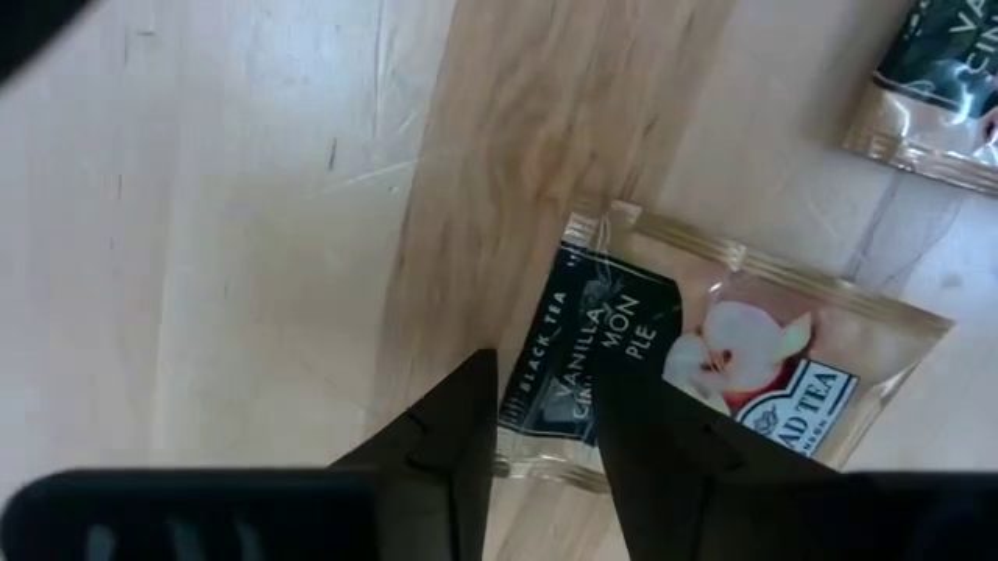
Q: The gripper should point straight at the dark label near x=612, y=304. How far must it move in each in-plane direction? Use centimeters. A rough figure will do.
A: 1 cm right; 2 cm up.
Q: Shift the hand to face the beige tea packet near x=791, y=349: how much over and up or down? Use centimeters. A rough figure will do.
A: 5 cm right; 1 cm up.
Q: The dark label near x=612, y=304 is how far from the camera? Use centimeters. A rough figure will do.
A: 9 cm.
